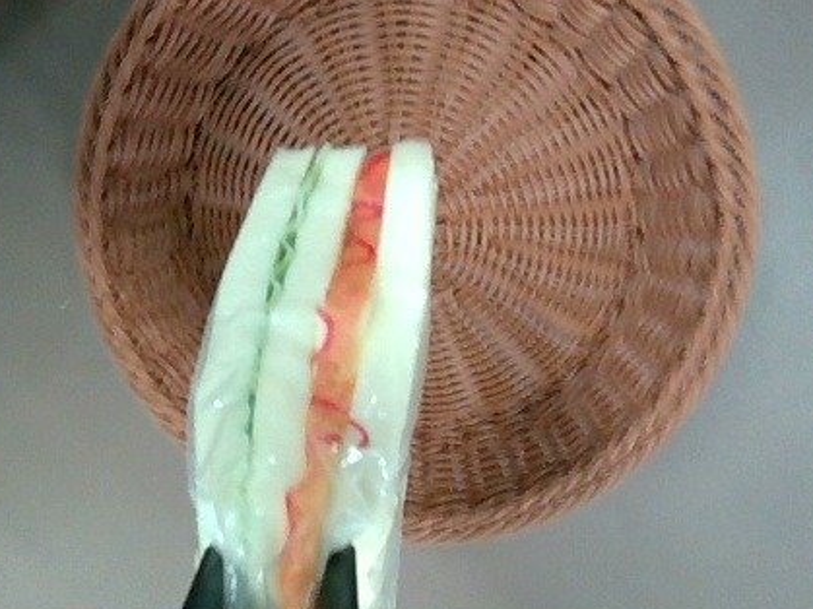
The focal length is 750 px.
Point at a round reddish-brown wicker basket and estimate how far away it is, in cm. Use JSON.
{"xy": [451, 6], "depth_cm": 33.0}
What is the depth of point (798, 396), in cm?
36.9
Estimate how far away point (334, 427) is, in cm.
15.2
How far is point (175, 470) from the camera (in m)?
0.43
